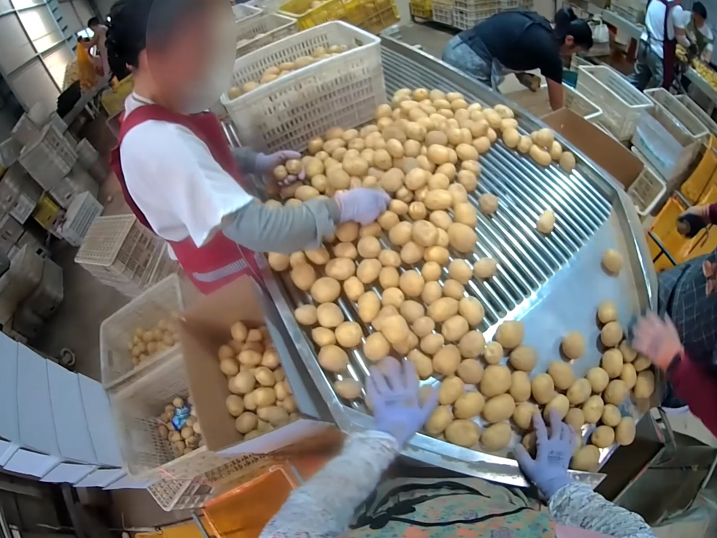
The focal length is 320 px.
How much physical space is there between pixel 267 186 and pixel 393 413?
73.2cm

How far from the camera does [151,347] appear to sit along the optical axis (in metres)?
1.26

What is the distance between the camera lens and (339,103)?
0.95 m

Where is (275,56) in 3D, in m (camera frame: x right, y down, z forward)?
(-0.304, -0.787, 0.976)

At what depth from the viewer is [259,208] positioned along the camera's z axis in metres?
0.59

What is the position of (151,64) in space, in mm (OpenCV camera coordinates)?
(-360, -351, 385)

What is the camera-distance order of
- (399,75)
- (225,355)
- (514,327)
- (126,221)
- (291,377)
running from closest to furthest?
(514,327) → (291,377) → (225,355) → (399,75) → (126,221)

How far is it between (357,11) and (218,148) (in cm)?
113.6

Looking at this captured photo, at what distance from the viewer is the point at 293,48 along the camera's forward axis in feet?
3.20

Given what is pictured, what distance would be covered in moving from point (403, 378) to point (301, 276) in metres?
0.34

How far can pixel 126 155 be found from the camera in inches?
19.16

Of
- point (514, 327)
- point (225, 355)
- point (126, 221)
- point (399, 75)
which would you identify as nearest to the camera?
point (514, 327)

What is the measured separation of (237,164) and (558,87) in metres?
1.56

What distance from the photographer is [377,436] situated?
47.8 centimetres

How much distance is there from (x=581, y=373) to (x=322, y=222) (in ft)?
2.21

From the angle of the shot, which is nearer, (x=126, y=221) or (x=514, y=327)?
(x=514, y=327)

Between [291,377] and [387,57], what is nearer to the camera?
[291,377]

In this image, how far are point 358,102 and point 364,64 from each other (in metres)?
0.14

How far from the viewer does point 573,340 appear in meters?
0.57

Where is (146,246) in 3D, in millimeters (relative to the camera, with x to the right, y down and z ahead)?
(-1203, -113, 1538)

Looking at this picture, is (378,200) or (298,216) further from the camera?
(378,200)

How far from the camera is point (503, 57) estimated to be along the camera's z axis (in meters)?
1.14

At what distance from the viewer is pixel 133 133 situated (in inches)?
18.40
